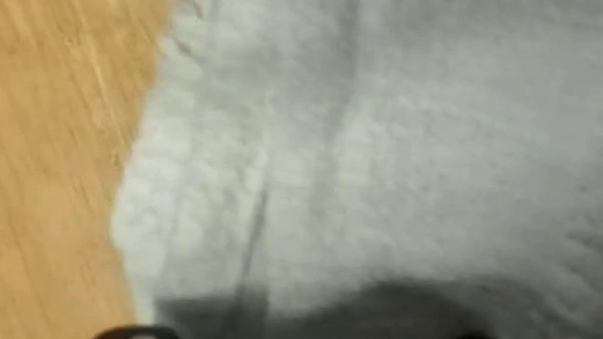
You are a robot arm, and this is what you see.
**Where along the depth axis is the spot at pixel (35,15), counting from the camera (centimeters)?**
29.4

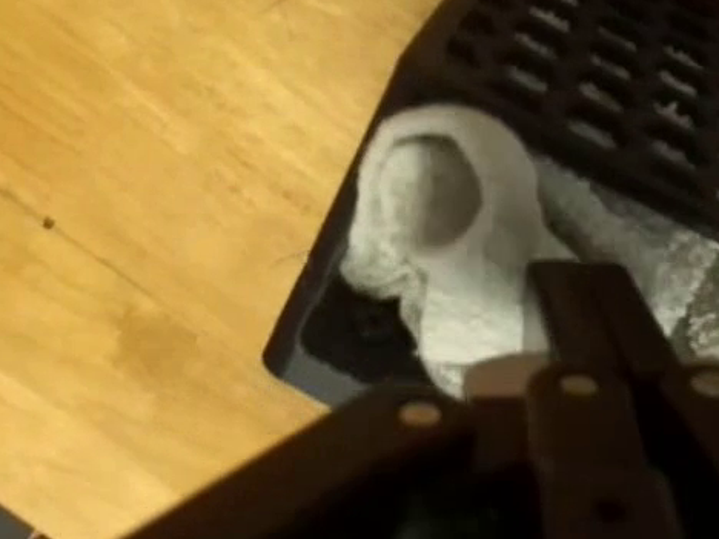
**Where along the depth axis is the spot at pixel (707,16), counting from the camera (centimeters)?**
28.5

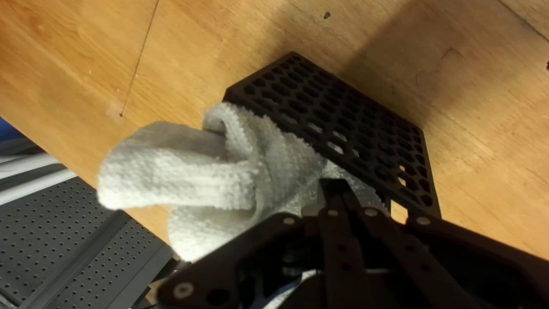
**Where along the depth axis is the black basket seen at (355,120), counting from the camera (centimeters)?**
21.6

